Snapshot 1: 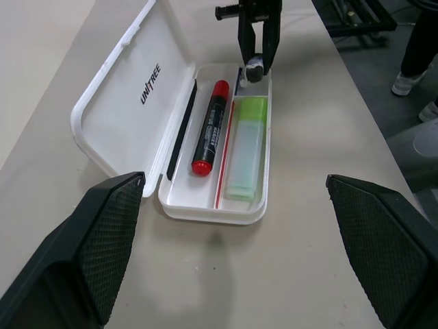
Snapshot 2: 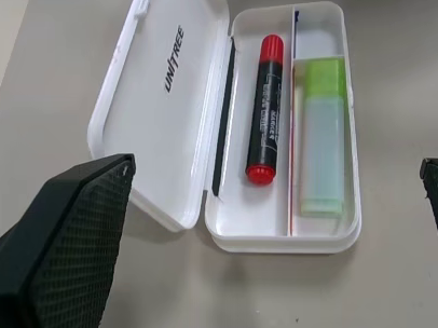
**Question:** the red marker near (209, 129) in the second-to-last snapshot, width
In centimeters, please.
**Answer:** 1.8 cm

